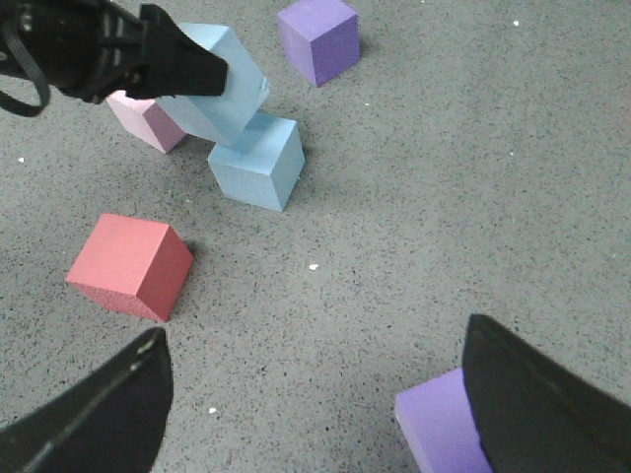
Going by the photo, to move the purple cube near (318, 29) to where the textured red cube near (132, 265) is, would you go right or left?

Left

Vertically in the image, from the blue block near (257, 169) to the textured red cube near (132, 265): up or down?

Down

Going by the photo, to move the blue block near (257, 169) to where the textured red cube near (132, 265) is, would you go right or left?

Left

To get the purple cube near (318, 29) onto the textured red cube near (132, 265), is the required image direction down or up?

Down

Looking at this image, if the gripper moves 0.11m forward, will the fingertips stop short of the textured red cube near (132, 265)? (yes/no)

Yes

